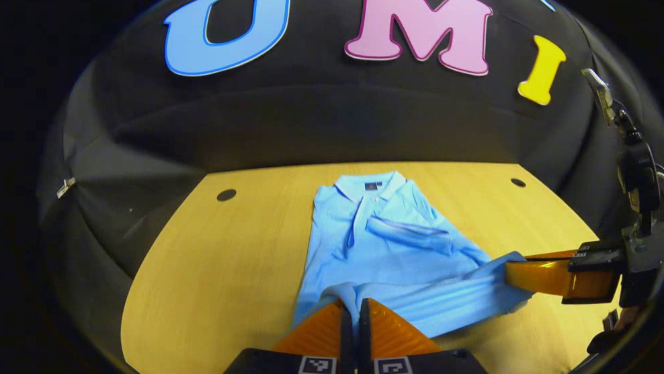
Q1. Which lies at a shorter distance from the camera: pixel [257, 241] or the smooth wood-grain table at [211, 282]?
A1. The smooth wood-grain table at [211, 282].

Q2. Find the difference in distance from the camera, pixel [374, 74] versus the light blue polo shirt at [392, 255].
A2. 3.3 inches.

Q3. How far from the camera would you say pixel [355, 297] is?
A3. 5.3 inches.

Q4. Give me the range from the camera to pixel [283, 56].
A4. 14.0 inches.

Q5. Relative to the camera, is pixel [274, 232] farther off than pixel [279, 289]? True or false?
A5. True.

